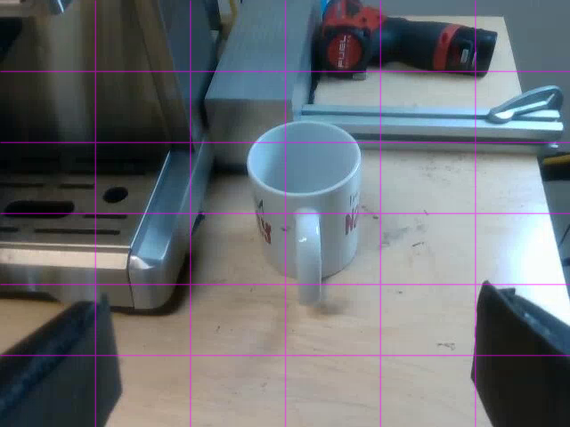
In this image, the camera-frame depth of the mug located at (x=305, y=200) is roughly 363 mm.
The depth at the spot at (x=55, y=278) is 401 mm.
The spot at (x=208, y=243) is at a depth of 465 mm.
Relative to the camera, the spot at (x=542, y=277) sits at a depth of 412 mm.
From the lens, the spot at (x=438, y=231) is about 452 mm away.
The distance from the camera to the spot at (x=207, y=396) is 372 mm.
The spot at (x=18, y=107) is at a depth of 450 mm.
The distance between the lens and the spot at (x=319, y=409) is 357 mm.
